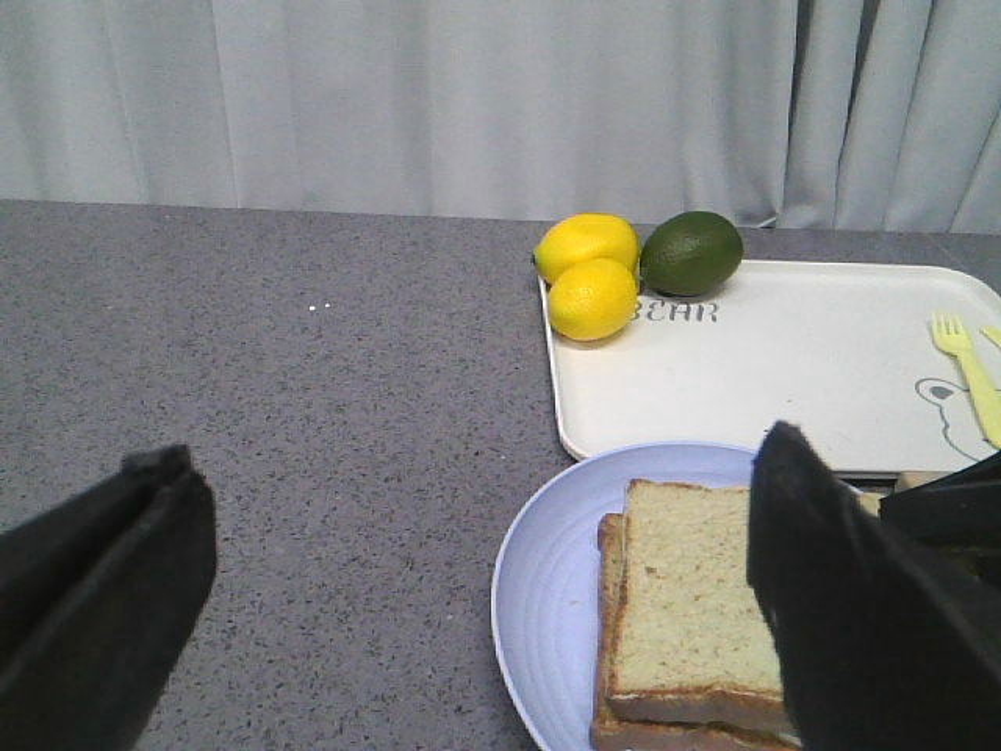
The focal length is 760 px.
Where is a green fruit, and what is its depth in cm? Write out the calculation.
Pixel: (692, 252)
Endpoints: (640, 255), (743, 255)
Size in pixels = 743 - 640 = 103 px
Actual size ~ 8.0 cm
Depth = focal length * actual size / size in pixels = 760 * 8.0 / 103 = 59.0 cm
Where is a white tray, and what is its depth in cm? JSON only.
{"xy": [782, 360], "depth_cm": 56.6}
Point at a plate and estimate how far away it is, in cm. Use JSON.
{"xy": [548, 581], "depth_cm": 37.6}
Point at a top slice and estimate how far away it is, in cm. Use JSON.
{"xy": [696, 595], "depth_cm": 34.9}
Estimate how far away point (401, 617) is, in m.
0.364
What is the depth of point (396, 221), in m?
0.736
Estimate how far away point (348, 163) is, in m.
0.715
